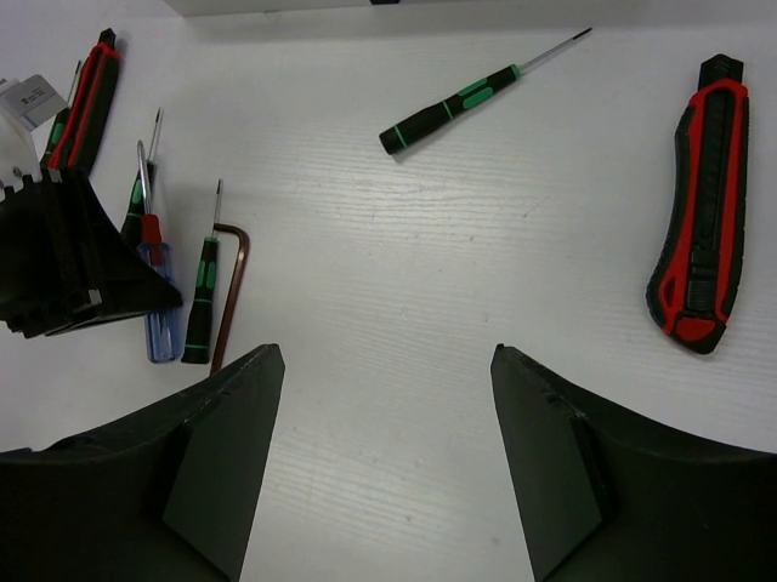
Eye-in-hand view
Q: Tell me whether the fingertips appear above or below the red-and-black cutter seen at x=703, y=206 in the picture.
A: below
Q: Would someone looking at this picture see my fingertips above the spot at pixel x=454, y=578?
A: yes
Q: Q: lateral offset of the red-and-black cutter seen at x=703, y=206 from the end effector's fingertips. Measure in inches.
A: 6.5 inches to the right
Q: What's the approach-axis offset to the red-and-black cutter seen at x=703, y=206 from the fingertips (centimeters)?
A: 11.3 centimeters
